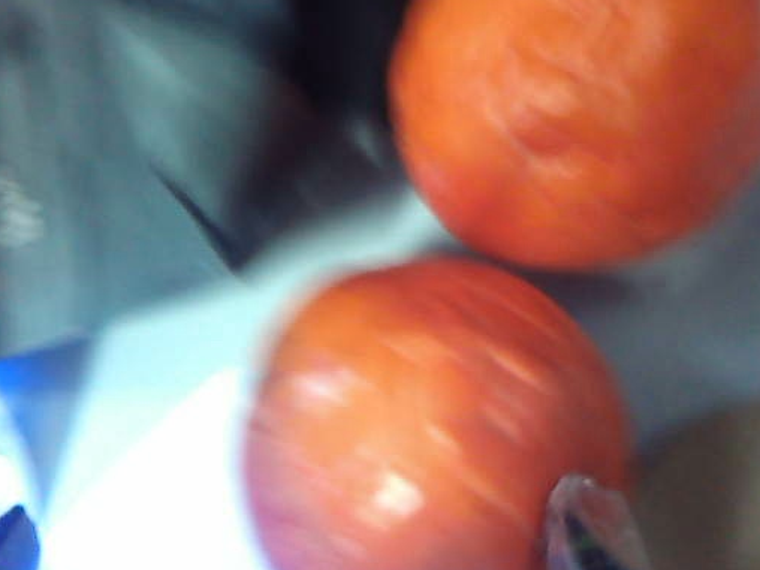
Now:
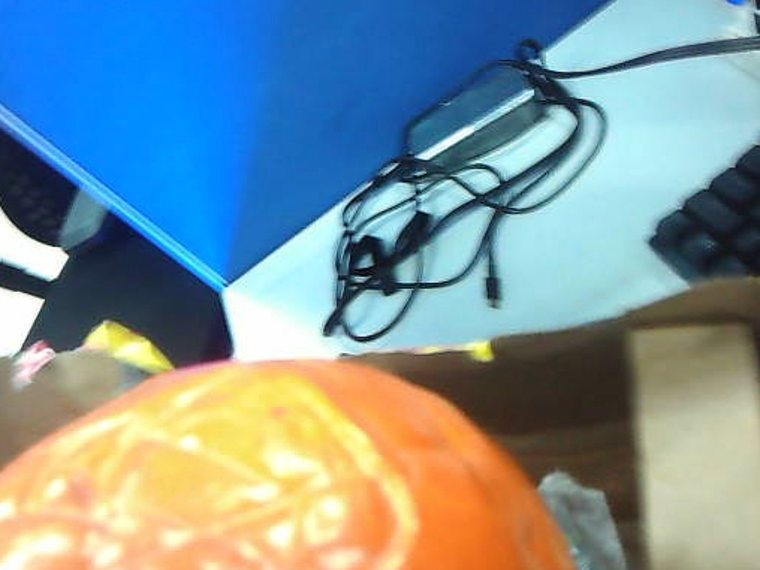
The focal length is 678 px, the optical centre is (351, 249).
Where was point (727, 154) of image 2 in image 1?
out of view
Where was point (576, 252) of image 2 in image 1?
out of view
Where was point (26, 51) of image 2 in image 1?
out of view
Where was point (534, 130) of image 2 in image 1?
out of view
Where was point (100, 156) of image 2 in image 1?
out of view
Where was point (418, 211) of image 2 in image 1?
out of view
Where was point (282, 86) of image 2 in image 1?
out of view
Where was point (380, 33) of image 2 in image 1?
out of view
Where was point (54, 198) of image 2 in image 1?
out of view
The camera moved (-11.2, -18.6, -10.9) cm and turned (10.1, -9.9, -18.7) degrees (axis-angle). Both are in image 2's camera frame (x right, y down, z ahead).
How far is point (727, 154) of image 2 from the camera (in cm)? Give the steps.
Same point in image 1: out of view, so can't triangulate
Depth by eye ≈ 45.2 cm
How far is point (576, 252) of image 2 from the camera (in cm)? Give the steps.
Same point in image 1: out of view, so can't triangulate
Depth by eye ≈ 47.5 cm
